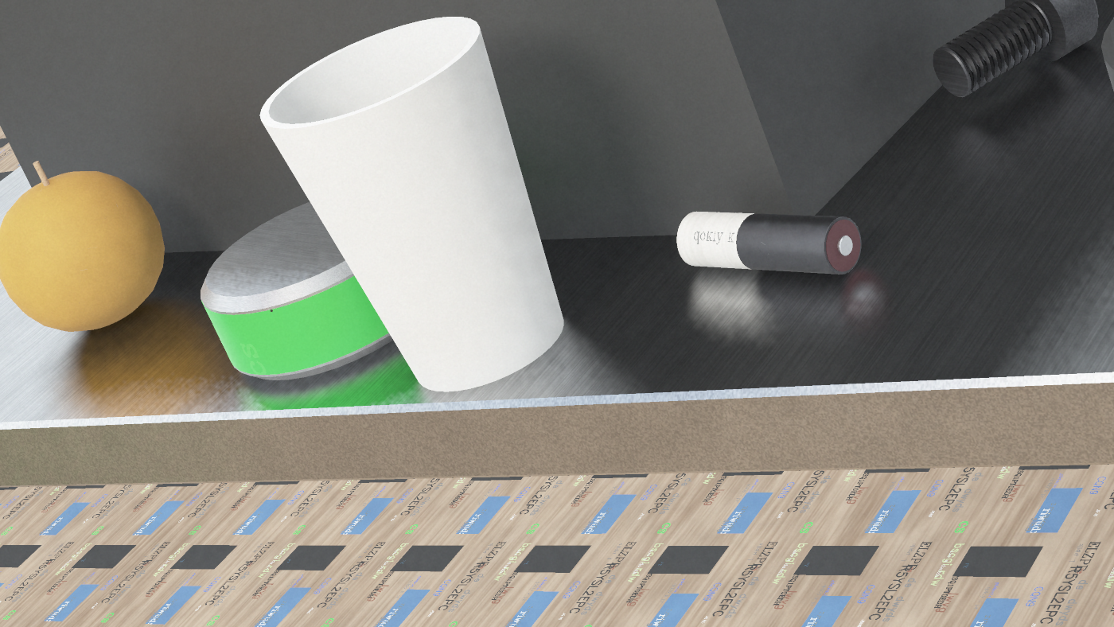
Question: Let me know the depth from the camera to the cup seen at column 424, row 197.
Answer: 29.7 inches

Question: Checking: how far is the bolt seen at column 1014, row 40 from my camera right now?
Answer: 32.9 inches

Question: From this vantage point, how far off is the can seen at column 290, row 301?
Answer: 32.8 inches

